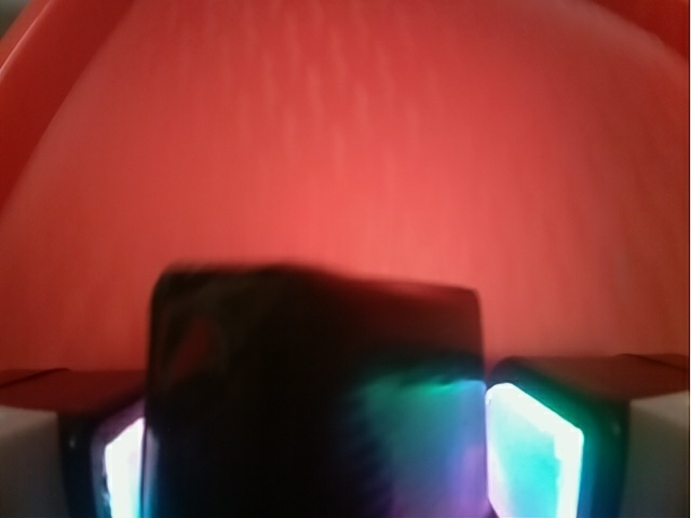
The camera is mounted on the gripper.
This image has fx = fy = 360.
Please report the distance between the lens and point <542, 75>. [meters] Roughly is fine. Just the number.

0.10

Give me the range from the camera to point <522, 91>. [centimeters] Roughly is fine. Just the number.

10

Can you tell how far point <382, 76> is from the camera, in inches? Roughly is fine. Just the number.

4

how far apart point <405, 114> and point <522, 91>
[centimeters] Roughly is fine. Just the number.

3

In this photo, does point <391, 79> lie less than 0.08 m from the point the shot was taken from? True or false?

false

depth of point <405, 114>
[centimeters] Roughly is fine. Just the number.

10

